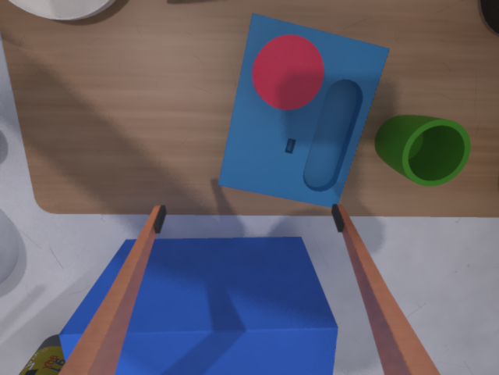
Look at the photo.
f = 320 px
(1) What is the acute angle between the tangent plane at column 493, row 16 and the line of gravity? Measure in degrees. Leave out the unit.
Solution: 0
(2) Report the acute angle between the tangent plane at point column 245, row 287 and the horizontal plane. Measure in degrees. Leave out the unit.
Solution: 90
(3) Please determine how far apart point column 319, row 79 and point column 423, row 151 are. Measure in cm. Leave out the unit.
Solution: 11.6
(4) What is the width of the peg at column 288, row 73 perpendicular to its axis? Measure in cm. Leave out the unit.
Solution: 4.2
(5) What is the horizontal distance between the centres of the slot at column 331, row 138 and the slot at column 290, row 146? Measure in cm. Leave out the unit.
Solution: 3.0
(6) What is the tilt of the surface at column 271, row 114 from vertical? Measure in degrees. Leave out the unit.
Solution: 90
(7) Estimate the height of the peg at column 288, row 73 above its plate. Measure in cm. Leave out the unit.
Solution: 2.7
